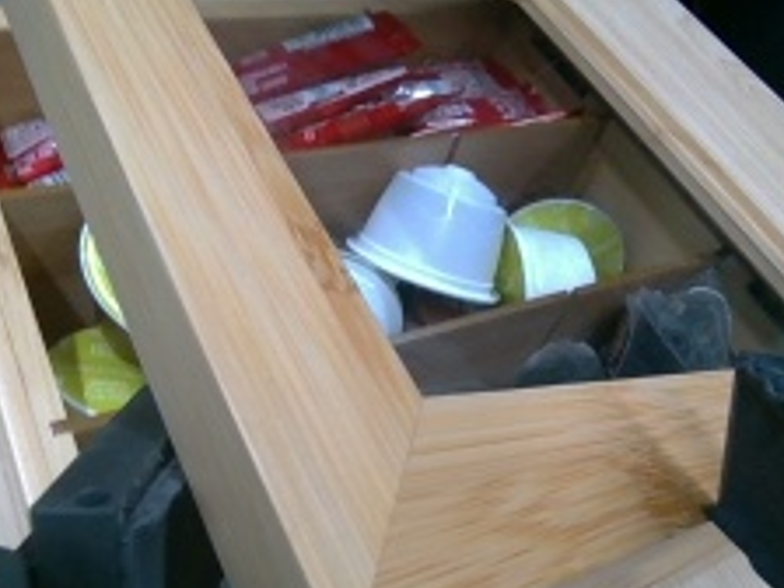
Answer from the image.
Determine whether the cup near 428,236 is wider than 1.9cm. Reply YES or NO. YES
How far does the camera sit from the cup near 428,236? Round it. 23cm
